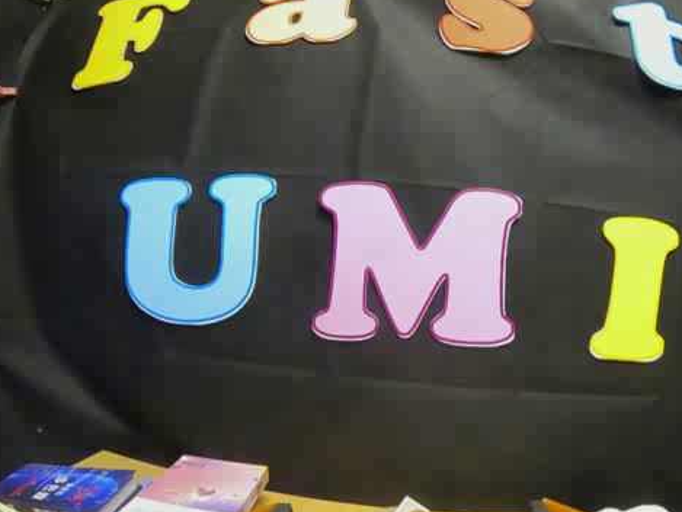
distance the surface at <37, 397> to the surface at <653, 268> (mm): 1440
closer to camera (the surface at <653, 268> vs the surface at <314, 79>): surface at <653, 268>
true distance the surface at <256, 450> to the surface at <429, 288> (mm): 488
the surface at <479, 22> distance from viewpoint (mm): 886
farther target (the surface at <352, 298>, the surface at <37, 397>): surface at <37, 397>
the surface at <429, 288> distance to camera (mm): 824
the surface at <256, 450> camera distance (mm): 847
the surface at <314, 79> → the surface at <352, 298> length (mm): 509
